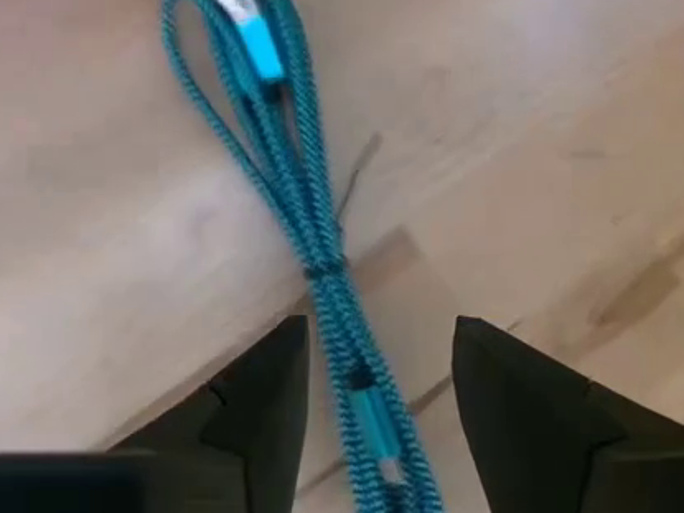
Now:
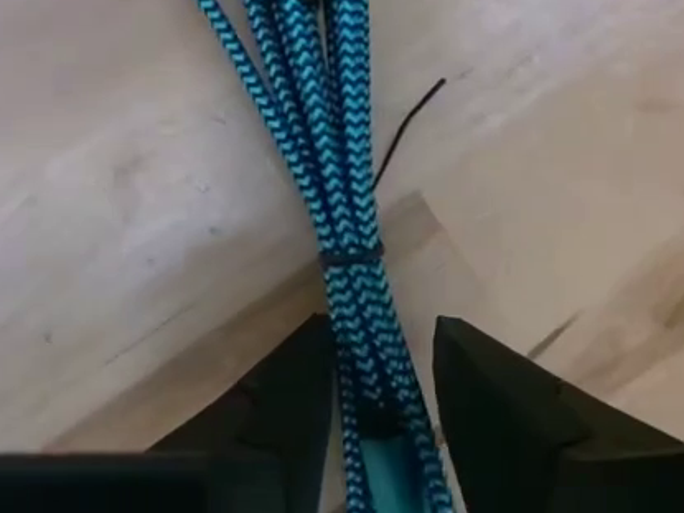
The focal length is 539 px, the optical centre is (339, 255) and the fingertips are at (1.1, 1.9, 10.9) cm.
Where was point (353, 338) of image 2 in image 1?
[332, 326]
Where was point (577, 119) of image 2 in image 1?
[525, 167]
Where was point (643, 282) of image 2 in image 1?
[579, 292]
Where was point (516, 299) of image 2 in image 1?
[478, 305]
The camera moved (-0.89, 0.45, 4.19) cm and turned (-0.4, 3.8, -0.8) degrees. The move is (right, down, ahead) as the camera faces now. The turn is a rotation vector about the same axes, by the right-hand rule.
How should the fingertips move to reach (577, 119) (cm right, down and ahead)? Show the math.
Same point in image 1: (525, 167)
Lens distortion: small
Corrected for the turn = (525, 167) rotated by (0.4, -3.8, 0.8) degrees = (487, 167)
Shift in x = 487 - 577 = -90 px
Pixels from centre = 487 - 339 = 148 px
Depth = (focal length * move right - pixels from centre * move ahead) / shift = (539 * (-0.89) - 148 * 4.19) / (-90) = (-479.71 - 620.12) / (-90) = -1099.83 / (-90) = 12.2 cm
Right of the camera = (x - centre x) * depth / focal length = (577 - 339) * 12.2 / 539 = 5.4 cm
Down from the camera = (y - centre y) * depth / focal length = (119 - 255) * 12.2 / 539 = -3.1 cm
From the fingertips = (right, down, depth) - fingertips = (5.4, -3.1, 12.2) - (1.1, 1.9, 10.9) = (4.3, -5.0, 1.3) cm
Would the fingertips close on that exact spot? no
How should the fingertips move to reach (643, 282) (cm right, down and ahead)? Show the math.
Same point in image 1: (579, 292)
Lens distortion: small
Corrected for the turn = (579, 292) rotated by (0.4, -3.8, 0.8) degrees = (537, 290)
Shift in x = 537 - 643 = -106 px
Pixels from centre = 537 - 339 = 198 px
Depth = (focal length * move right - pixels from centre * move ahead) / shift = (539 * (-0.89) - 198 * 4.19) / (-106) = (-479.71 - 829.62) / (-106) = -1309.33 / (-106) = 12.4 cm
Right of the camera = (x - centre x) * depth / focal length = (643 - 339) * 12.4 / 539 = 7.0 cm
Down from the camera = (y - centre y) * depth / focal length = (282 - 255) * 12.4 / 539 = 0.6 cm
From the fingertips = (right, down, depth) - fingertips = (7.0, 0.6, 12.4) - (1.1, 1.9, 10.9) = (5.9, -1.3, 1.5) cm
Would the fingertips close on that exact spot? no
